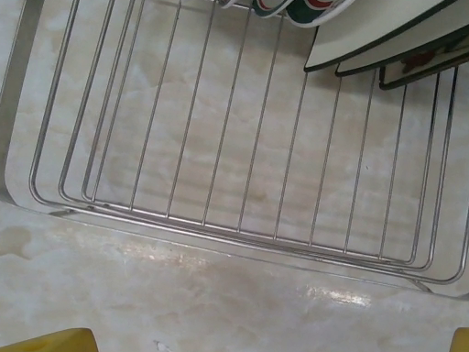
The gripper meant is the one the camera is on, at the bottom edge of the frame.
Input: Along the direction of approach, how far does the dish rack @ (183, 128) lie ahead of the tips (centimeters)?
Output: Close to 25.7 centimeters.
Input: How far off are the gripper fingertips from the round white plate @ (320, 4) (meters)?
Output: 0.257 meters in a straight line.
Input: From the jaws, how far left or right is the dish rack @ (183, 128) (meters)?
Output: Approximately 0.080 meters left.
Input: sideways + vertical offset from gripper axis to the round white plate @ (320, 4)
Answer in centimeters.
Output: The gripper should go 3.6 centimeters right and 9.5 centimeters up.
